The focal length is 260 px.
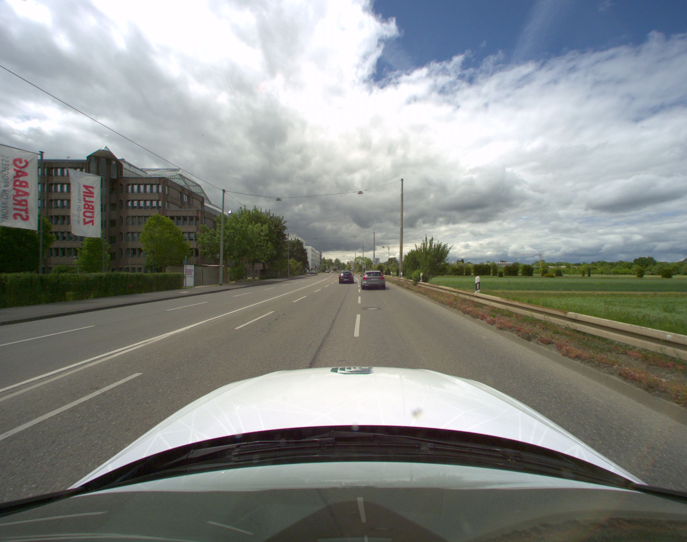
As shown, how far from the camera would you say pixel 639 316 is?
427 inches

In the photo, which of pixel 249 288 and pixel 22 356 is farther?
pixel 249 288

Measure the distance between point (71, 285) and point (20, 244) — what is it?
2454 cm

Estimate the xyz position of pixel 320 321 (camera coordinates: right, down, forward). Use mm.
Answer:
(-836, 1547, 7670)

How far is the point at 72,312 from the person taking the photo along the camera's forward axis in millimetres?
10208

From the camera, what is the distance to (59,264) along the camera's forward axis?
48170 millimetres

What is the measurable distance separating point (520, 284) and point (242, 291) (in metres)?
48.2

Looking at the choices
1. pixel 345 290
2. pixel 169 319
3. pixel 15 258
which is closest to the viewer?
pixel 169 319

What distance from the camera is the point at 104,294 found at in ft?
50.2

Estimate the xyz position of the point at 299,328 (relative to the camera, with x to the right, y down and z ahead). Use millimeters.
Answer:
(-1306, 1541, 6819)

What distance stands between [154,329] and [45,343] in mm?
1946

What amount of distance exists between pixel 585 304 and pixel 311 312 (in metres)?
17.5

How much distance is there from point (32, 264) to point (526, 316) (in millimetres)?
44201

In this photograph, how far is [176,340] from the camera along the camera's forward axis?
5.74 metres

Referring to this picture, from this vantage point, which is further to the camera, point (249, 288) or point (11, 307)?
point (249, 288)

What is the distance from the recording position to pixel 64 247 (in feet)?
158

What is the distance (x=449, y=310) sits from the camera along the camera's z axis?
360 inches

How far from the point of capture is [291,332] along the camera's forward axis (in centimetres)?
635

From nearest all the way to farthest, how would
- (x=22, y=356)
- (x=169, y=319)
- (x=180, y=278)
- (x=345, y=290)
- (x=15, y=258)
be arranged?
(x=22, y=356)
(x=169, y=319)
(x=345, y=290)
(x=180, y=278)
(x=15, y=258)

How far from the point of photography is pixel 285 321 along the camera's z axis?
777cm

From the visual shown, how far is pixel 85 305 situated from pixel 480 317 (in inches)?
641

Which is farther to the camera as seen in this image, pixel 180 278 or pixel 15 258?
pixel 15 258

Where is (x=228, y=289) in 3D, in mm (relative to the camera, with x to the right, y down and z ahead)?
(-10670, 1765, 22794)
